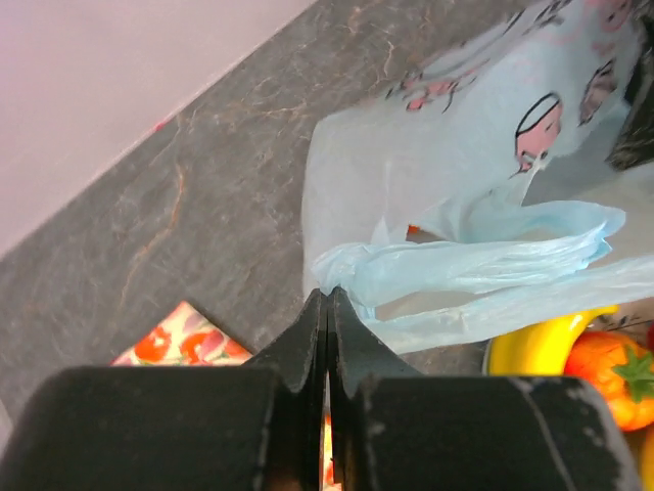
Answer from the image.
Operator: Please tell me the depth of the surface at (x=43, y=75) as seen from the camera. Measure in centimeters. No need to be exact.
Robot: 36 cm
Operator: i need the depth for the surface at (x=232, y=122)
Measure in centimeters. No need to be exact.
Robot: 47 cm
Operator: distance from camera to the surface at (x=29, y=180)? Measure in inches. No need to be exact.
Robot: 18 in
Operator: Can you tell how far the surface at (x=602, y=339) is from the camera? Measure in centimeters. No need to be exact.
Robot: 30 cm
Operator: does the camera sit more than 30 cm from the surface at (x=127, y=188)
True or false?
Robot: true
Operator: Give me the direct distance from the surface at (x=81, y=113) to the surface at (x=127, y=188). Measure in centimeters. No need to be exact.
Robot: 10 cm
